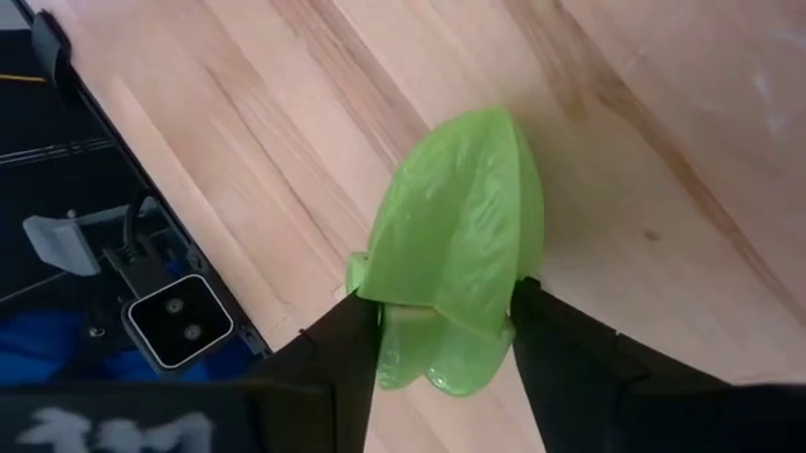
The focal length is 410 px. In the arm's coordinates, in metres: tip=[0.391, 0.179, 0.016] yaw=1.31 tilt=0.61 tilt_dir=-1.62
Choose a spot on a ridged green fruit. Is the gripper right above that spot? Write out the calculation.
Ridged green fruit: at (456, 246)
Where the gripper would land: (443, 298)
Error right in the picture ≈ 0.005 m
Error up in the picture ≈ 0.020 m
Picture right, in the arm's axes = (cos(yaw), sin(yaw)) = (cos(1.31), sin(1.31)) = (0.258, 0.966)
Picture up, in the arm's axes = (-sin(yaw), cos(yaw)) = (-0.966, 0.258)
Move = error right × picture right + error up × picture up = 0.005 × (0.258, 0.966) + 0.020 × (-0.966, 0.258) = (-0.018, 0.010) m
Target = tip + move = (0.391, 0.179) + (-0.018, 0.010) = (0.373, 0.189) m
Distance to move = √((-0.018)² + 0.010²) = 0.021 m
Lined up (within 0.02 m)? 0.021 ≥ 0.02, so no
